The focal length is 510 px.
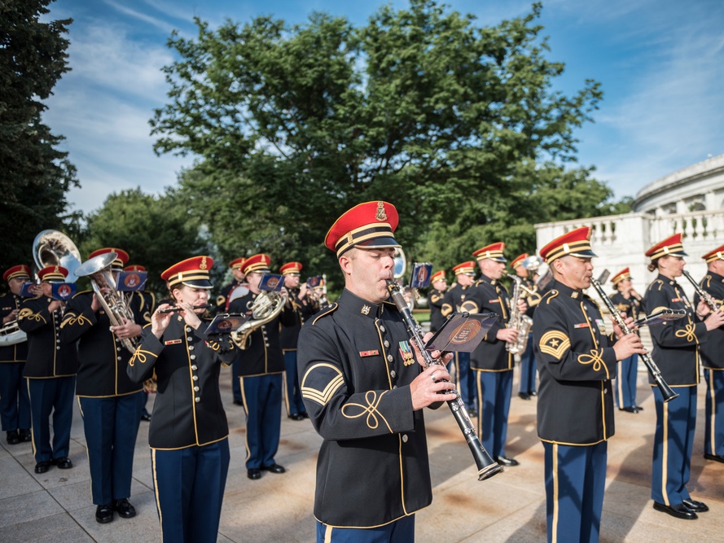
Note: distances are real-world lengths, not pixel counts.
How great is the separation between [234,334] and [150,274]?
26457 mm

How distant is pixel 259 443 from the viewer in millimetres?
6559

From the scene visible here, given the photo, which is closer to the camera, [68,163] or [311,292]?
[311,292]

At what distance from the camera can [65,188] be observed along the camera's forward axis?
53.2 ft

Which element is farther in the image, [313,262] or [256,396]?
[313,262]

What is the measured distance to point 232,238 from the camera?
2974 centimetres

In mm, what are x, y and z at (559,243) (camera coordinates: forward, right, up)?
(4171, 1611, 227)

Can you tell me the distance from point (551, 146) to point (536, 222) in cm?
1281

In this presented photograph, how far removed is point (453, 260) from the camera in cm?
3552

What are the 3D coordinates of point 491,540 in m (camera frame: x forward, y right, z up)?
(4.58, 1.16, -2.41)

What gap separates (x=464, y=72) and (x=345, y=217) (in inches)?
824

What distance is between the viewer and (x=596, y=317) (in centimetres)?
414

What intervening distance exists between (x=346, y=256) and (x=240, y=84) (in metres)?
21.0

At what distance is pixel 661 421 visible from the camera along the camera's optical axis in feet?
17.2

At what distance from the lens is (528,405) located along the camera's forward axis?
1042cm

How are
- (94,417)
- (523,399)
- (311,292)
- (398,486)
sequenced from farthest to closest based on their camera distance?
1. (523,399)
2. (311,292)
3. (94,417)
4. (398,486)

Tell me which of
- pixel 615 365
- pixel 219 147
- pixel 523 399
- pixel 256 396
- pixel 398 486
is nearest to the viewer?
pixel 398 486

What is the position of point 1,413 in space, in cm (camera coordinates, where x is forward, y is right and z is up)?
(832, -574, -225)

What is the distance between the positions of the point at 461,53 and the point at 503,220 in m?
16.0

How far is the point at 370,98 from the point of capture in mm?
20310

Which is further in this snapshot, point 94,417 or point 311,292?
point 311,292

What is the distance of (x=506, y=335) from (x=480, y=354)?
1330mm

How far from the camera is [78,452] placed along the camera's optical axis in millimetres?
7455
